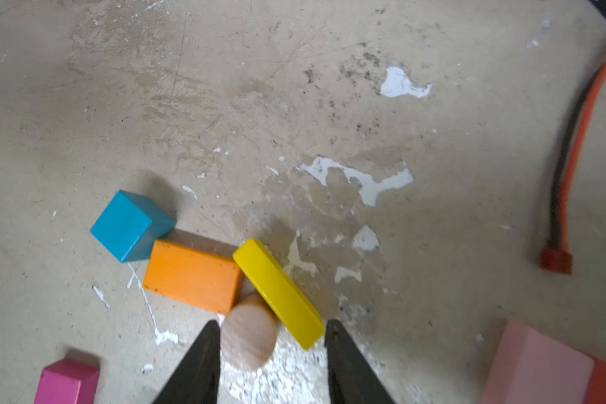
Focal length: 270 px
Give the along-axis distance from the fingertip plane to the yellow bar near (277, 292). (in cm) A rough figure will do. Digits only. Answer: 4
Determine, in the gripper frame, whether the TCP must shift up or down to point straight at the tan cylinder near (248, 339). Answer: down
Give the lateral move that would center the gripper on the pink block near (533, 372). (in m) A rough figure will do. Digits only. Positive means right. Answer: 0.12
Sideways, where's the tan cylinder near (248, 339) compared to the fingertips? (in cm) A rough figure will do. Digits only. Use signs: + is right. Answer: -1
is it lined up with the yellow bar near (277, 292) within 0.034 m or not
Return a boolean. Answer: True
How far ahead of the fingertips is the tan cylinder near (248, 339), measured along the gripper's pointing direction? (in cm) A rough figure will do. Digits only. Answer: 3
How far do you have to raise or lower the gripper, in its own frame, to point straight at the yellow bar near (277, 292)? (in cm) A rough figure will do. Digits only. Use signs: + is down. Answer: 2
